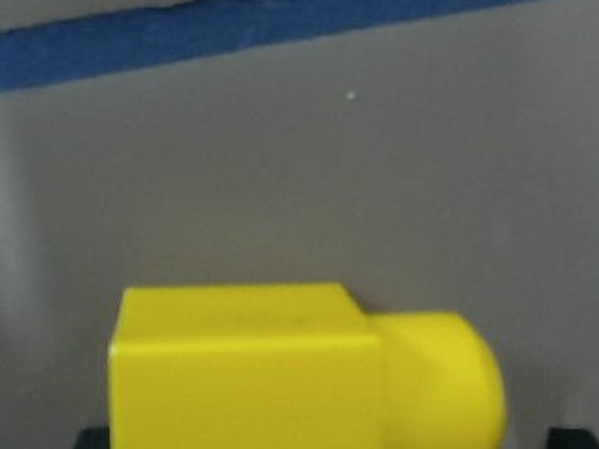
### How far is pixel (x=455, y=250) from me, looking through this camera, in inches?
6.6 in

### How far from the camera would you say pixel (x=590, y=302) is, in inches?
6.8 in

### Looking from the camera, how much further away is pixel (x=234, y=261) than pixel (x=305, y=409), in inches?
1.2 in

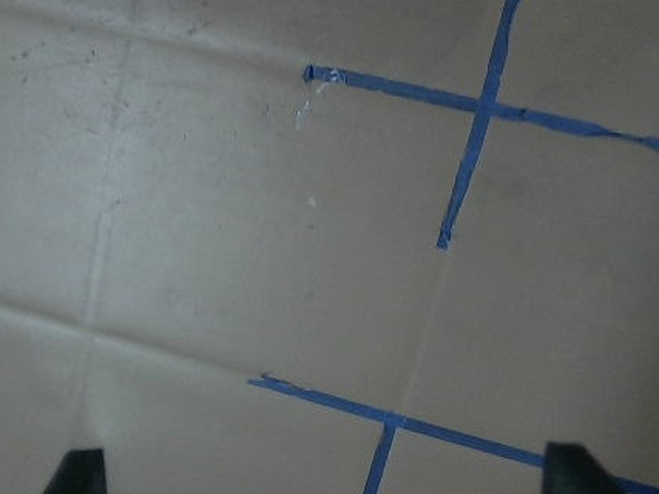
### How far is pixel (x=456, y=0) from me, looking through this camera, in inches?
18.3 in

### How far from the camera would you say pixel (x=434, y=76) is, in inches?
18.9 in

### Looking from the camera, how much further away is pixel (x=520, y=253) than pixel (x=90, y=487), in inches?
14.7 in

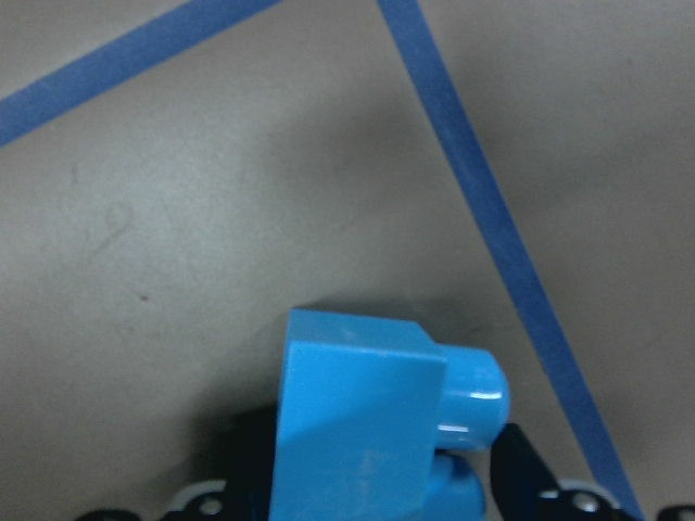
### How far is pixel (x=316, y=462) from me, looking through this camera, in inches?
4.7 in

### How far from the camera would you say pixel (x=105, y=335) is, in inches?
5.7 in

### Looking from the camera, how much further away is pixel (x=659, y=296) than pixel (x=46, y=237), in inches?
0.9 in

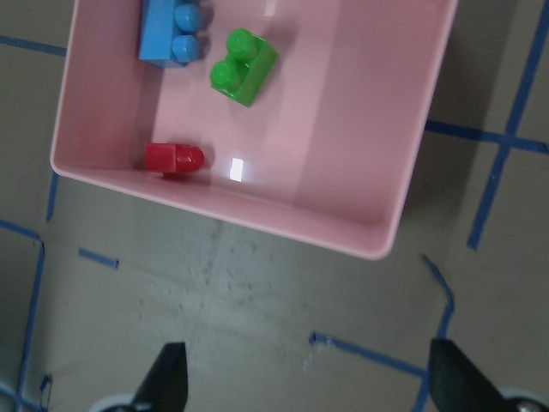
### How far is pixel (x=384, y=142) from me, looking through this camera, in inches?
15.2 in

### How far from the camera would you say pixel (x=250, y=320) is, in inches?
17.5 in

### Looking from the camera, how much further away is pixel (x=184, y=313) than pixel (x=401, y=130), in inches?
3.4 in

